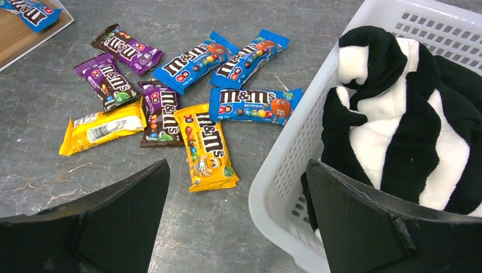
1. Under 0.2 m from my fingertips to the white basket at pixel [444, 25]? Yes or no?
no
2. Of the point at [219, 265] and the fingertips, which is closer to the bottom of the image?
The point at [219, 265] is closer to the bottom edge than the fingertips.
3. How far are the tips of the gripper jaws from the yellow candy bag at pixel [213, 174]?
Around 0.165 m, I'd say.
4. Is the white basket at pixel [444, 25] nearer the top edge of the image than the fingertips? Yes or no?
Yes.
